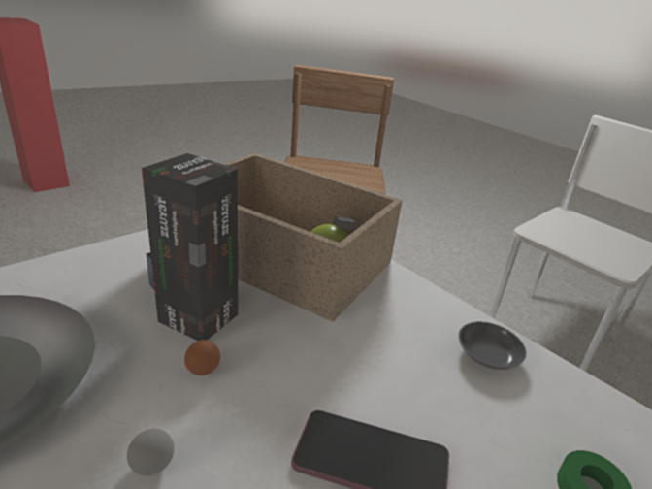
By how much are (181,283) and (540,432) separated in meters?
0.450

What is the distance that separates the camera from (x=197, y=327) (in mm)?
585

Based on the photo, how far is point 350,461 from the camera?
455mm

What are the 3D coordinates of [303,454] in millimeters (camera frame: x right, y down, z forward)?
(-22, 206, 458)

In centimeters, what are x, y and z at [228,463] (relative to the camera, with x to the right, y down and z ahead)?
(-9.3, 21.1, 45.4)

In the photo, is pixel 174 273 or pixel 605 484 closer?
pixel 605 484

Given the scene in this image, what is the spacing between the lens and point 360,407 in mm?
523

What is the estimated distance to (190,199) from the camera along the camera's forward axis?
0.499m

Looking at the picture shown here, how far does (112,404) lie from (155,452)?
0.113 meters

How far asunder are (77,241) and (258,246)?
6.049 ft

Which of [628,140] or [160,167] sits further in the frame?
[628,140]

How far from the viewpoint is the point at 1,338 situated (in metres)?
0.571

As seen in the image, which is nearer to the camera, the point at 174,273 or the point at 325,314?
the point at 174,273

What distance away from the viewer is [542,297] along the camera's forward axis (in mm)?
2128

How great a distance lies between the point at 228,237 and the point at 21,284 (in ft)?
1.051

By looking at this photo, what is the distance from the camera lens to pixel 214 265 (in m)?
0.562

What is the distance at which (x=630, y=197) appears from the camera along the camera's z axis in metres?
1.692
